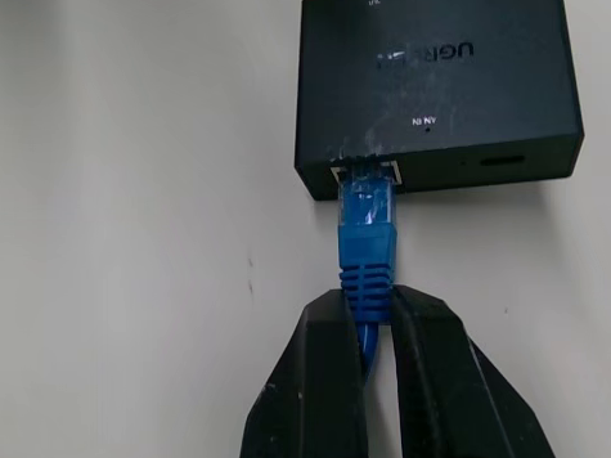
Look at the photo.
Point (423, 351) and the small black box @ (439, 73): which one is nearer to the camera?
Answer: point (423, 351)
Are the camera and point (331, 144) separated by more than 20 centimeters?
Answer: No.
